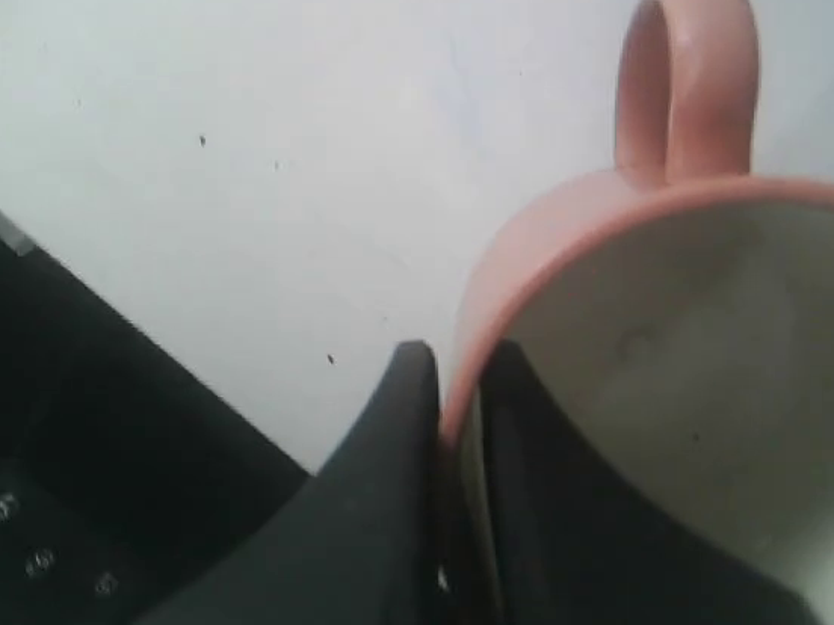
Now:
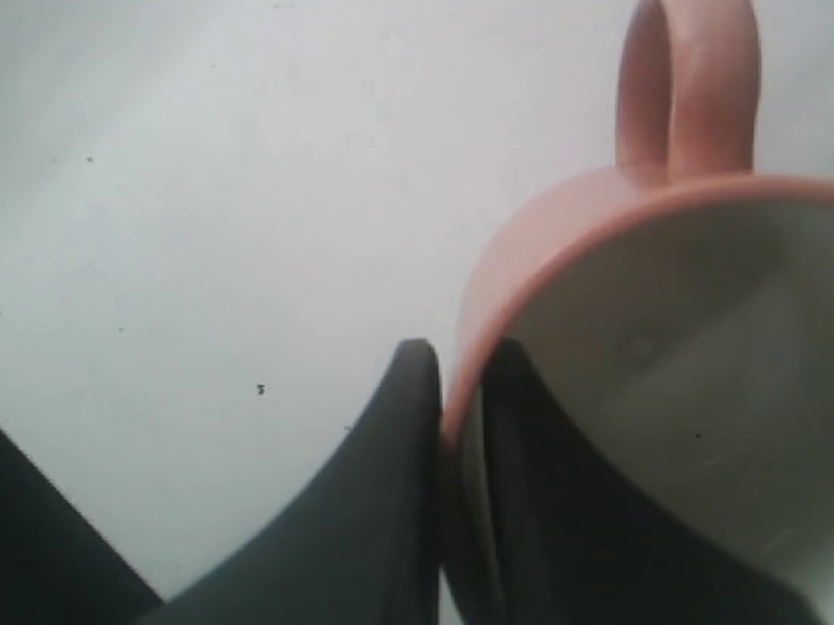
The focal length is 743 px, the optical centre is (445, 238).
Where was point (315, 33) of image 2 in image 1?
out of view
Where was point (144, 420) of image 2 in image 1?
[120, 182]
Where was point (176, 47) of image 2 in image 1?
out of view
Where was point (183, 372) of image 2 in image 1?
[148, 139]
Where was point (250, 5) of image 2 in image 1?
out of view
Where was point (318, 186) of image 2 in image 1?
out of view
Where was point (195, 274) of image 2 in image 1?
[149, 58]
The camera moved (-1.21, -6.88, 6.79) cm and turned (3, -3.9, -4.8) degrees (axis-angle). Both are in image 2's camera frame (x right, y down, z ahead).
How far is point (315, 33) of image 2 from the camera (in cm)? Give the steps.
Match in image 1: out of view, so can't triangulate
Estimated depth ≈ 20.4 cm
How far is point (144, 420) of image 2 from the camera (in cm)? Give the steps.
Match in image 1: (120, 182)
Lens distortion: small
Corrected for the turn = (120, 182) rotated by (-3, 3.9, 4.8) degrees = (184, 198)
Parallax in y = 198 - 420 = -222 px
Pixels from centre = 198 - 238 = -40 px
Depth = (focal length × move down - pixels from centre × move ahead) / parallax = (743 × (-6.88) - (-40) × 6.79) / (-222) = (-5111.84 - (-271.6)) / (-222) = -4840.24 / (-222) = 21.8 cm
